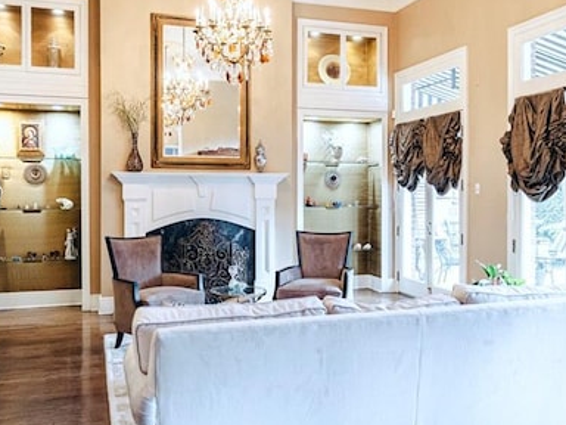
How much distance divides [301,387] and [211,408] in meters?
0.38

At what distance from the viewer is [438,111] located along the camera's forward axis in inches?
270

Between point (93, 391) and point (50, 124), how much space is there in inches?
169

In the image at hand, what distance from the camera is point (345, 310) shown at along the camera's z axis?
266 cm

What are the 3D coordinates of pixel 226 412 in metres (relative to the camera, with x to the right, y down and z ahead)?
(-0.22, 0.80, 2.41)

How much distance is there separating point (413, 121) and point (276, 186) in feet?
6.36

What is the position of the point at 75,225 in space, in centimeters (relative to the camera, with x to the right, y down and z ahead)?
(-260, 15, 758)

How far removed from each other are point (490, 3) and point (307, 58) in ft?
8.42

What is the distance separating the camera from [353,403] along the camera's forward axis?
256cm

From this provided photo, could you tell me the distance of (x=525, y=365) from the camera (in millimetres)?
2782

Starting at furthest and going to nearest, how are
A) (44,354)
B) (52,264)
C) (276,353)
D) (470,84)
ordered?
1. (52,264)
2. (470,84)
3. (44,354)
4. (276,353)

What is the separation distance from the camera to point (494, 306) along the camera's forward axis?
2.72 m

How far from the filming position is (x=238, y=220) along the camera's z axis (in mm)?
7160

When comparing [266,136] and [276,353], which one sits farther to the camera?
[266,136]

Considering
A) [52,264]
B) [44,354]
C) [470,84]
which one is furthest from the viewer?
[52,264]

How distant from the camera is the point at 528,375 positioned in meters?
2.79

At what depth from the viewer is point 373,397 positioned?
258 cm

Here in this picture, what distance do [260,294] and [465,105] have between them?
3.13 m

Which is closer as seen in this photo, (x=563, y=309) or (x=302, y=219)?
(x=563, y=309)

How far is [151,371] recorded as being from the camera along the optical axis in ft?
7.76

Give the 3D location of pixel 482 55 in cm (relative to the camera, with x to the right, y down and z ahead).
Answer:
(209, -165, 601)

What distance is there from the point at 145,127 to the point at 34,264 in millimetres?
2270

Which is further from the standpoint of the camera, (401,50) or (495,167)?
(401,50)
